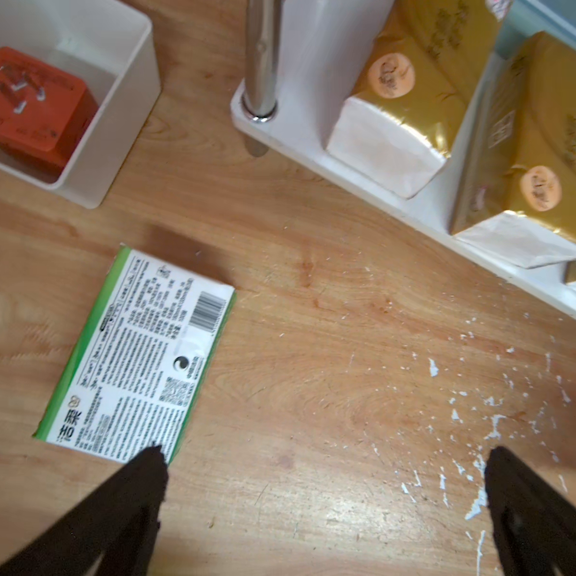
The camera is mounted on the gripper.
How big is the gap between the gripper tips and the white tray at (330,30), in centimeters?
32.3
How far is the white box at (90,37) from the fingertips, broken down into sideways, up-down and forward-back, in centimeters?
20.3 to the left, 13.8 up, 28.0 forward
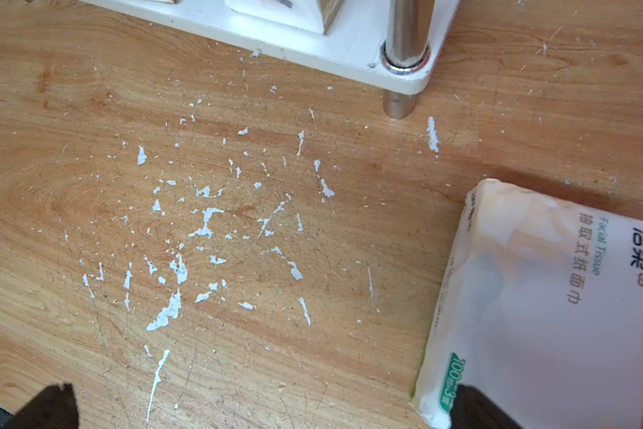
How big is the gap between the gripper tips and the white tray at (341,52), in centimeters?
22.4
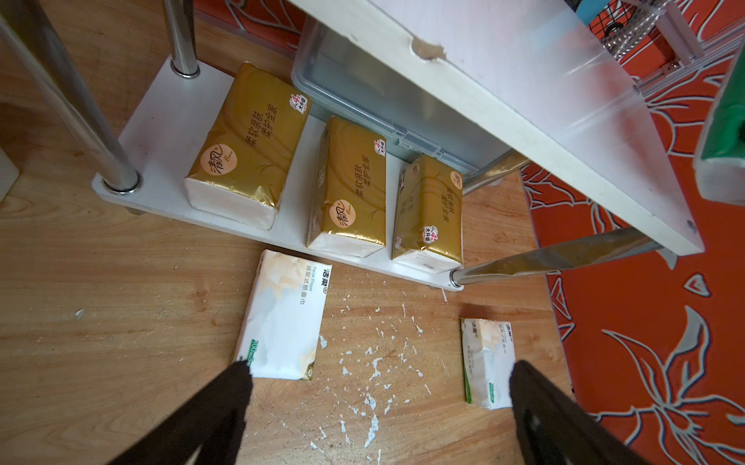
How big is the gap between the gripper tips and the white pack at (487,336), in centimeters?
44.4
